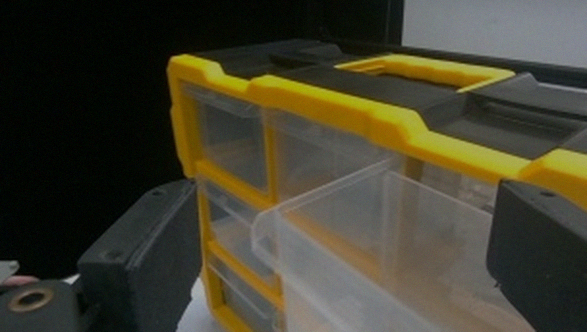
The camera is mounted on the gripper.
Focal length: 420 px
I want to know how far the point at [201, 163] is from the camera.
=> The camera is separated from the point at [201, 163] by 41.1 centimeters.
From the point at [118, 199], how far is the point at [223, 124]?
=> distance from the point at [118, 199] to the point at [223, 124] is roughly 97.8 centimeters
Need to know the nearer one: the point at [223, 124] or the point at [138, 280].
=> Comparing how far the point at [223, 124] and the point at [138, 280] are from the camera, the nearer is the point at [138, 280].
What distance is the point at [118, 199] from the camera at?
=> The distance from the camera to the point at [118, 199] is 122.4 centimeters.
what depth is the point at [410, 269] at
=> The scene depth at the point at [410, 269] is 20.9 centimeters.
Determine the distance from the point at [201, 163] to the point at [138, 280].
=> The vector from the point at [201, 163] to the point at [138, 280] has a length of 35.0 centimeters.
